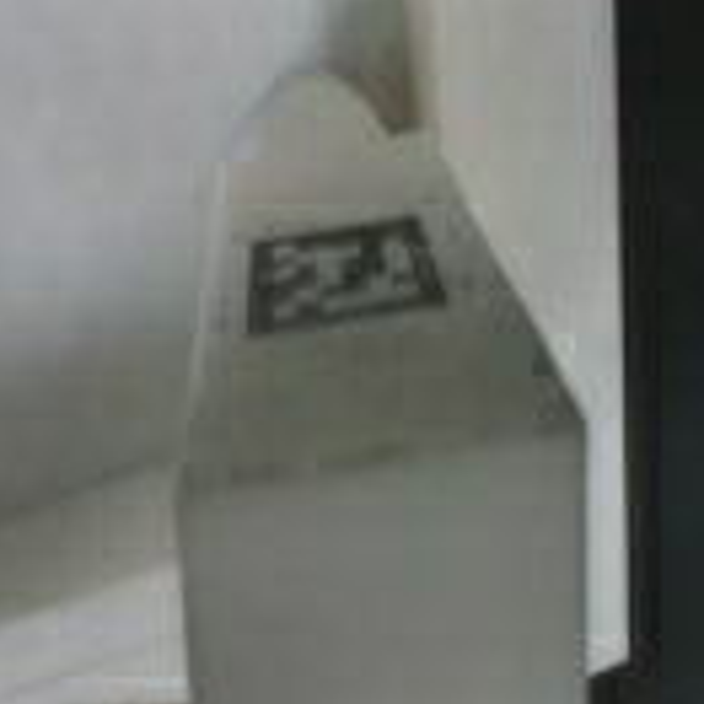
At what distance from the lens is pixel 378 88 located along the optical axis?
5.81 inches

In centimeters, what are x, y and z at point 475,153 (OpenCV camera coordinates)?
(1.8, -1.7, 12.7)

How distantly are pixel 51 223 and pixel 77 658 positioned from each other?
4.2 centimetres

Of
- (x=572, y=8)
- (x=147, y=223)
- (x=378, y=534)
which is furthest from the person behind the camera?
(x=147, y=223)

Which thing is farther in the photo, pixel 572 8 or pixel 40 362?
pixel 40 362

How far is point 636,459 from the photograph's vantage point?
0.562ft

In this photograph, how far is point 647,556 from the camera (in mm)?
175

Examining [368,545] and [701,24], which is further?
[701,24]

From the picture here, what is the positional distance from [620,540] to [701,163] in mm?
47

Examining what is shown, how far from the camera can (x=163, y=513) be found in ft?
0.462

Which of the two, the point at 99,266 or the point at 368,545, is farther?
the point at 99,266

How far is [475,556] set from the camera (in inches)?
2.42

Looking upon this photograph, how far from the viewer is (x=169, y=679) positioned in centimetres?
13.5

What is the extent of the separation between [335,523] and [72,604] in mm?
83

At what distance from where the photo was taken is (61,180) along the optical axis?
143mm

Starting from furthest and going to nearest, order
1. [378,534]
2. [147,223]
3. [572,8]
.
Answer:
[147,223] > [572,8] > [378,534]

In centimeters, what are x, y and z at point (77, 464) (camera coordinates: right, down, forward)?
(-4.9, 1.1, 15.2)

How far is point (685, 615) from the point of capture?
0.587 ft

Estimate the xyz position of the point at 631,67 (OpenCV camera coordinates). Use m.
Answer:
(0.051, -0.029, 0.156)

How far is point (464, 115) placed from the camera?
4.95 inches

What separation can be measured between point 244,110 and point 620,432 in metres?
0.070

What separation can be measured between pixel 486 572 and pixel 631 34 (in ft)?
0.361
